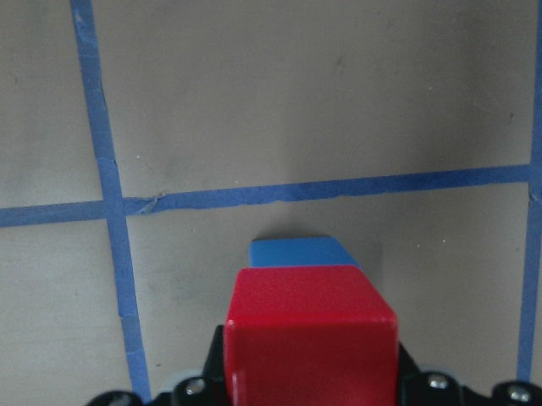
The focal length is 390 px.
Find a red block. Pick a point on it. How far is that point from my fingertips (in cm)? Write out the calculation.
Where the fingertips would meet: pixel (301, 344), depth ≈ 16.0 cm
Red block: pixel (311, 330), depth ≈ 11.7 cm
Forward = object depth − fingertip depth = 11.7 − 16.0 = -4.3 cm
Right of the fingertips ≈ 0.0 cm
Down from the fingertips ≈ -2.0 cm
Distance = √(forward² + right² + down²) = √((-4.3)² + 0.0² + (-2.0)²) = 4.7 cm
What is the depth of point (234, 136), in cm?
20.4
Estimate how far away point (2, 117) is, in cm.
19.3
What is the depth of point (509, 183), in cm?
22.1
